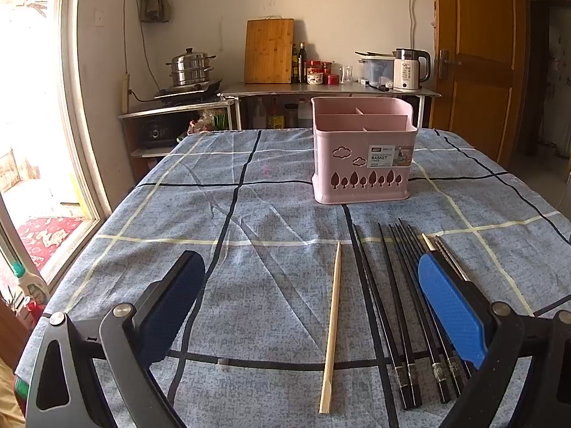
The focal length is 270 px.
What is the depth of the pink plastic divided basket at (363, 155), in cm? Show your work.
Actual size ≈ 14.3 cm
Opposite edges: (314, 150), (413, 151)
Apparent size = sqrt((413 - 314)^2 + (151 - 150)^2) = 99 px
Depth = focal length * actual size / apparent size = 270 * 14.3 / 99 = 39.0 cm
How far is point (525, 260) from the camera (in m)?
0.247
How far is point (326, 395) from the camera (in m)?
0.146
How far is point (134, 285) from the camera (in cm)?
23.0
